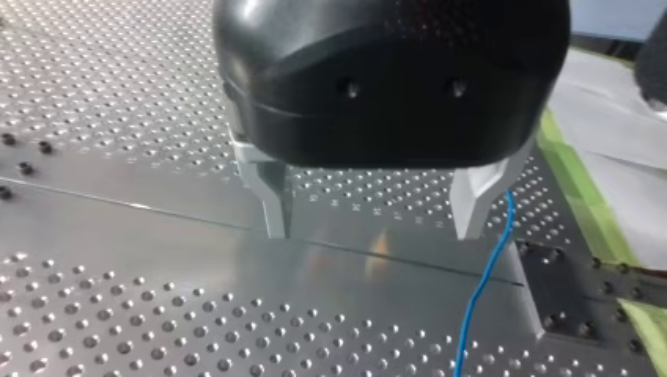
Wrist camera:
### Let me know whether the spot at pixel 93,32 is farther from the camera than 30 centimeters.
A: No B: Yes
B: Yes

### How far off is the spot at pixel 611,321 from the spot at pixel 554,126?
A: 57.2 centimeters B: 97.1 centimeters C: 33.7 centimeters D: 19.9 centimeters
C: 33.7 centimeters

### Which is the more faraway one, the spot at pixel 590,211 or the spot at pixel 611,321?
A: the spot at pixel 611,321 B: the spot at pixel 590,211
B: the spot at pixel 590,211

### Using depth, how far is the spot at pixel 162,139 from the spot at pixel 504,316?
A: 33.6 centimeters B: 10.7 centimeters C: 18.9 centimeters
A: 33.6 centimeters

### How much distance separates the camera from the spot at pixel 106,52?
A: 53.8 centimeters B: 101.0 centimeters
A: 53.8 centimeters

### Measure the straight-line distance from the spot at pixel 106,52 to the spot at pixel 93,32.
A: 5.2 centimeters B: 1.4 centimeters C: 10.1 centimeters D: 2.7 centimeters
A: 5.2 centimeters

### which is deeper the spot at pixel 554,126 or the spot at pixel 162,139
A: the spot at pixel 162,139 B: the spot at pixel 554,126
B: the spot at pixel 554,126

